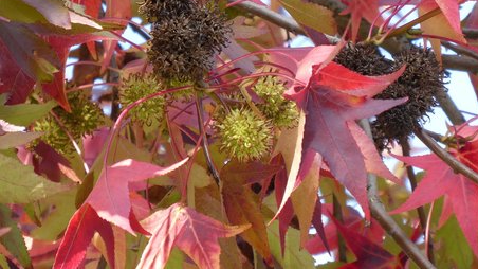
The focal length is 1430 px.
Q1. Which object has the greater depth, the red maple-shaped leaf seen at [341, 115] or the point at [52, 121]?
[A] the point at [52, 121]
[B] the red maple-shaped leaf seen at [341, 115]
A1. A

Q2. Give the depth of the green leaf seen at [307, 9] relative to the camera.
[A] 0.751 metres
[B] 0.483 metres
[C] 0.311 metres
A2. A

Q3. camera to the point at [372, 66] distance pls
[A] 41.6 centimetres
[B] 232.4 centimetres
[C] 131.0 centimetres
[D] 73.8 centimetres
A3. D

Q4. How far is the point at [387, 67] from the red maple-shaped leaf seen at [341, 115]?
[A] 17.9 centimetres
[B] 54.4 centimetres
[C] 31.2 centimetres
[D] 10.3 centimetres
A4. D

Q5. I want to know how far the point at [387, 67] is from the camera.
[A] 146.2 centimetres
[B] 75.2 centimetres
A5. B

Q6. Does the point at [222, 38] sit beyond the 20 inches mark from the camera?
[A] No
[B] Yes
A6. B

